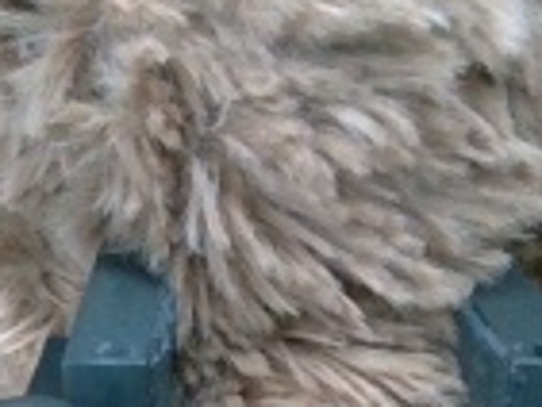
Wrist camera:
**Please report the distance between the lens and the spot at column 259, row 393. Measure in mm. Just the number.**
79

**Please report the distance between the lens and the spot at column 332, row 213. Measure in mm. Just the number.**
78

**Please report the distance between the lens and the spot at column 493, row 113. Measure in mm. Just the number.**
80

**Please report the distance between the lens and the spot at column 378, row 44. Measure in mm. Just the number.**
77

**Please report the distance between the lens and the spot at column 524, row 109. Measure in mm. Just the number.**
81

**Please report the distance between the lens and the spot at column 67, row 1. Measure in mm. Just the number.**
80

